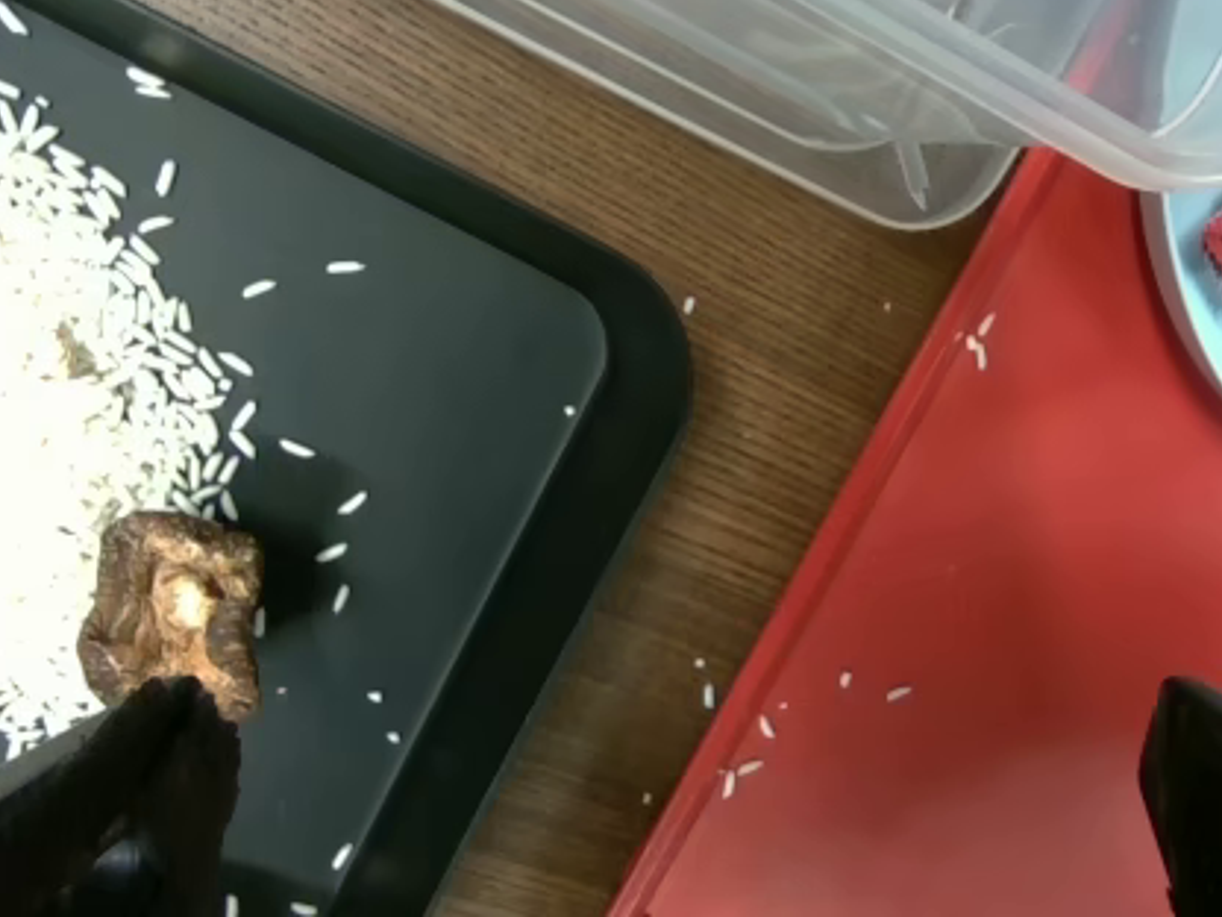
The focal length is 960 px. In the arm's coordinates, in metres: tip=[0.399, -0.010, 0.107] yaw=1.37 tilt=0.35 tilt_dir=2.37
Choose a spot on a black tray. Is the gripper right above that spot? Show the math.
Black tray: at (453, 418)
Spot straight below the gripper: (582, 461)
Gap right in the picture: about -0.027 m
Gap up in the picture: about 0.010 m
Picture right, in the arm's axes = (cos(yaw), sin(yaw)) = (cos(1.37), sin(1.37)) = (0.199, 0.980)
Picture up, in the arm's axes = (-sin(yaw), cos(yaw)) = (-0.980, 0.199)
Move = gap right * picture right + gap up * picture up = -0.027 * (0.199, 0.980) + 0.010 * (-0.980, 0.199) = (-0.015, -0.024) m
Goal = tip + move = (0.399, -0.010) + (-0.015, -0.024) = (0.384, -0.034) m
Distance to move = sqrt((-0.015)^2 + (-0.024)^2) = 0.028 m
Lined up (within 0.02 m)? 0.028 >= 0.02, so no
